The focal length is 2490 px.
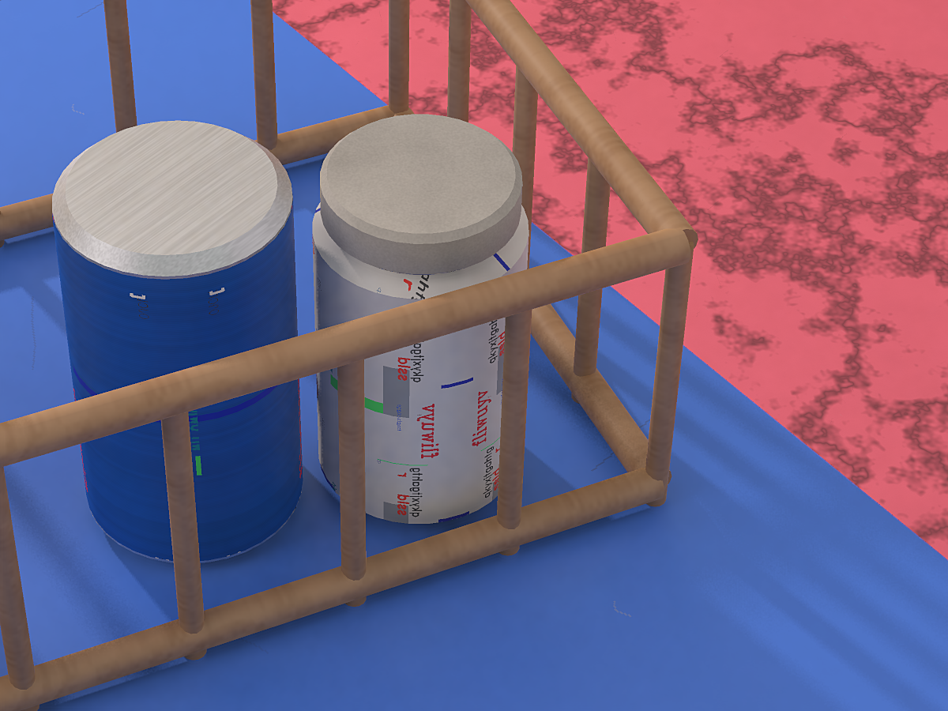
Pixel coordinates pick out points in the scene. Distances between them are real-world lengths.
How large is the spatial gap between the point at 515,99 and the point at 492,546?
5.53 inches

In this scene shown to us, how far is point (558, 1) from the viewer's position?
230.7 centimetres

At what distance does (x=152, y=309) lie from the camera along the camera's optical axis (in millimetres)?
671

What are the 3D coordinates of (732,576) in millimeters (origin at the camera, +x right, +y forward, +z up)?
(78, 747, -66)

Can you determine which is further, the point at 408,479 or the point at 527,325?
the point at 408,479

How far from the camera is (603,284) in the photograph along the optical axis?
688mm

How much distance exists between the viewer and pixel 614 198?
82.69 inches

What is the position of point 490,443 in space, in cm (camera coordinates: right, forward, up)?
(0.5, 74.1, -2.6)

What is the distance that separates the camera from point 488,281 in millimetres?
679

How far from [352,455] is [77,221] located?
0.099 m

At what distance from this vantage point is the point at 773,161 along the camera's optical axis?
214.2 cm

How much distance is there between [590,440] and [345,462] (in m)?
0.119

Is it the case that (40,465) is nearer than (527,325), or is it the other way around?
(527,325)

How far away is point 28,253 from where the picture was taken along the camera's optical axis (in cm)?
84.7

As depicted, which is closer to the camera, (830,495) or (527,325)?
(527,325)

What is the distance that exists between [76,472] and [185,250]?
0.134m

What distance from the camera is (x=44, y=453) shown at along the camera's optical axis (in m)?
0.637
